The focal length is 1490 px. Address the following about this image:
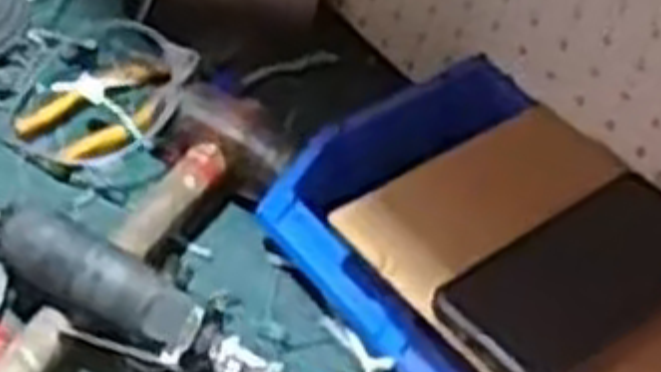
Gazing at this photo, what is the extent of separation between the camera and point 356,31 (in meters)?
1.073

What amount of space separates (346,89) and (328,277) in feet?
0.673

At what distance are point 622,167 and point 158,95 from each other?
0.295 m

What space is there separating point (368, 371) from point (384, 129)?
150 mm

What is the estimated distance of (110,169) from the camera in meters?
0.951

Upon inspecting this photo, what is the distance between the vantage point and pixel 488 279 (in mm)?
841

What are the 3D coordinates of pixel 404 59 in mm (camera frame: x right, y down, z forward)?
(52, -90, 1070)

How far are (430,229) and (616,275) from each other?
105mm

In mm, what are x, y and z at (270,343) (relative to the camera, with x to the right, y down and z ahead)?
(-36, 93, 891)

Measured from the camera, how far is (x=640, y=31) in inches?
34.76

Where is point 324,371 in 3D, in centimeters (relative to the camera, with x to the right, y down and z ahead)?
(-0.4, 10.9, 88.7)

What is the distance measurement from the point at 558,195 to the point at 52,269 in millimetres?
297

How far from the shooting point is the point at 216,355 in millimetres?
788

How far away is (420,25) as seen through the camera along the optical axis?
1020 mm

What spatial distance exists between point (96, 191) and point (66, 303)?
0.143 metres

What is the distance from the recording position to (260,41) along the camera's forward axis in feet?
3.449

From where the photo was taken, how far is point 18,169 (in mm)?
941

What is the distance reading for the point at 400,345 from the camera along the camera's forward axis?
87.5 cm
